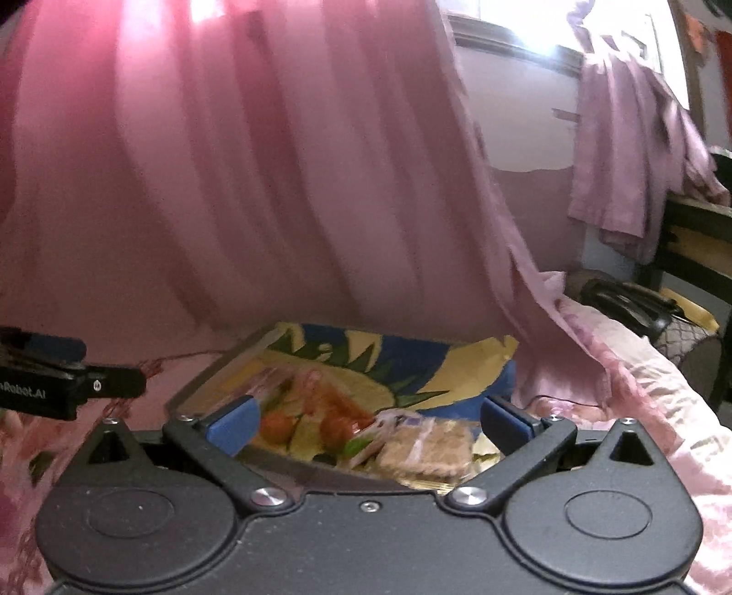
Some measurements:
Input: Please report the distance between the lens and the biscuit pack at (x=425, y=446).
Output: Around 26.4 centimeters.
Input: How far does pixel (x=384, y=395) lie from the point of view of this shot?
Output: About 40.6 centimeters from the camera.
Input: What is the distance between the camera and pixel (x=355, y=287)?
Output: It's roughly 52.1 centimeters from the lens.
